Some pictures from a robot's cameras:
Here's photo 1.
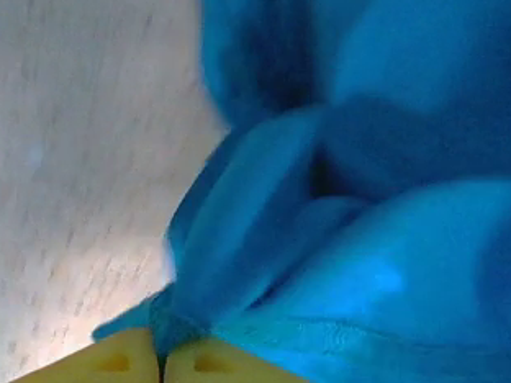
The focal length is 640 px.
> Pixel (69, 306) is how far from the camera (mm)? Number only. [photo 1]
260
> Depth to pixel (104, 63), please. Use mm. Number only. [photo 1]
271
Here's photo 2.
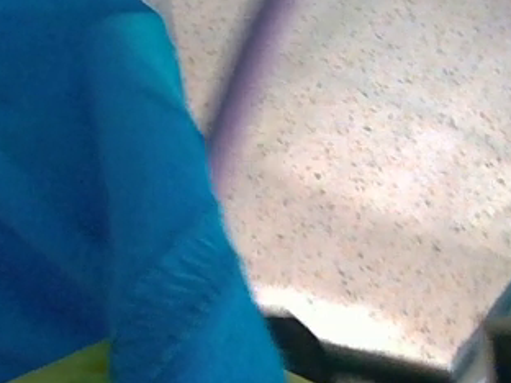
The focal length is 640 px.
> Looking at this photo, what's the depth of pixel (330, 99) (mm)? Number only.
423
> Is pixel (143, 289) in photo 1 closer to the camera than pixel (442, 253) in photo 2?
yes
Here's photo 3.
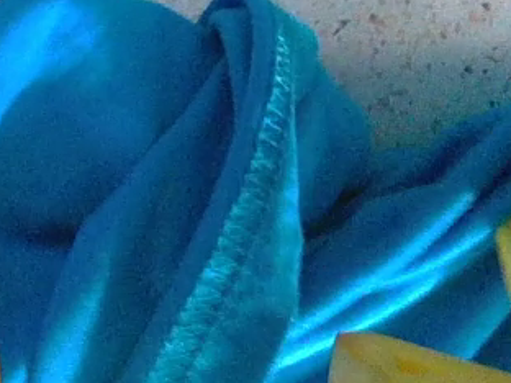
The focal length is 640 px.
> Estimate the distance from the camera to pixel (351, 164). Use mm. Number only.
146
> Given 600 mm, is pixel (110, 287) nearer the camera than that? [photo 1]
yes
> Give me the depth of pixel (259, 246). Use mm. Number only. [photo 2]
393
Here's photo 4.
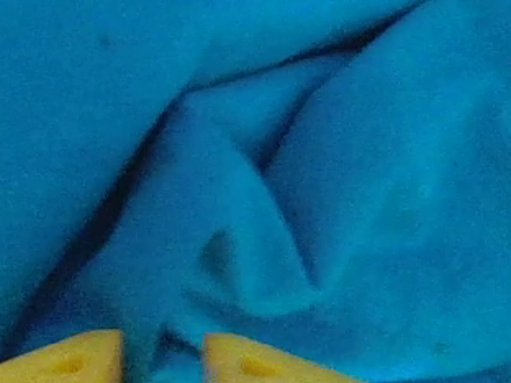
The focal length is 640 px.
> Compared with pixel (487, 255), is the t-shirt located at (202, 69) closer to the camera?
yes
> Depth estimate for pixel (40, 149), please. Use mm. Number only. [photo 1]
254
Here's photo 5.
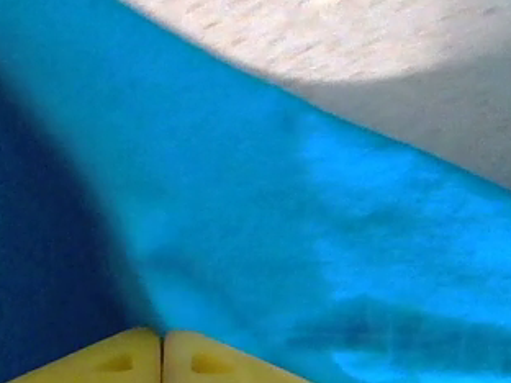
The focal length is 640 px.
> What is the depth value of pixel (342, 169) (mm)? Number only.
215
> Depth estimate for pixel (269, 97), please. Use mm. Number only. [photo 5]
194
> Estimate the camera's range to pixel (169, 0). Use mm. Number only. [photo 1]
291
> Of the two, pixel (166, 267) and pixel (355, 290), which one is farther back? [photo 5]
pixel (355, 290)
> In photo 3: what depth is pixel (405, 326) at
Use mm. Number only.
135
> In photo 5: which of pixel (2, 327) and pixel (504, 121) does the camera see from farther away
pixel (504, 121)
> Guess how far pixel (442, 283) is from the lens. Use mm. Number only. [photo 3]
136
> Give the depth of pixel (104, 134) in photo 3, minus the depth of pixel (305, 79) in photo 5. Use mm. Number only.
-88
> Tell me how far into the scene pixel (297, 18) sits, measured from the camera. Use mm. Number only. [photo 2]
415
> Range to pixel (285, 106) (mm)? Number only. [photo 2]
407
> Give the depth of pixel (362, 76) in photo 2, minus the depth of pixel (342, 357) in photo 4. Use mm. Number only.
291
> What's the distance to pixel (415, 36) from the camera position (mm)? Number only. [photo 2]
458
